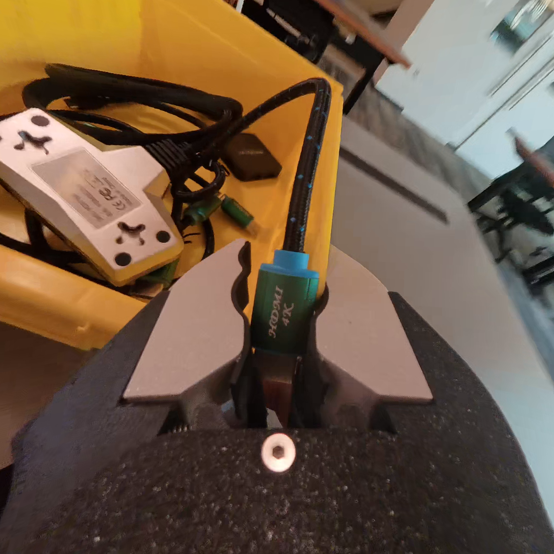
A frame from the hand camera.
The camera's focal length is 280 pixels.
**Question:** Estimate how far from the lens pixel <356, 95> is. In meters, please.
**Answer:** About 1.691 m.

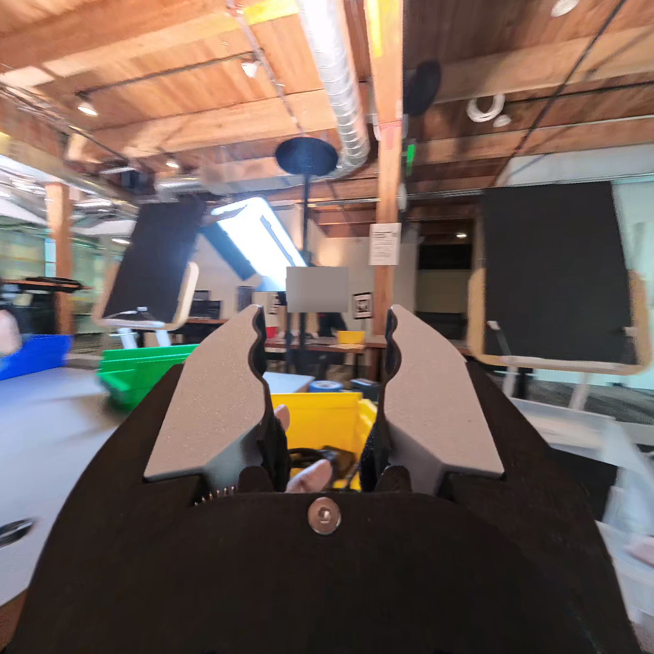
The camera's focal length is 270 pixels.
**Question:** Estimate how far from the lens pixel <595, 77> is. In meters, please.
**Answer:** About 2.469 m.

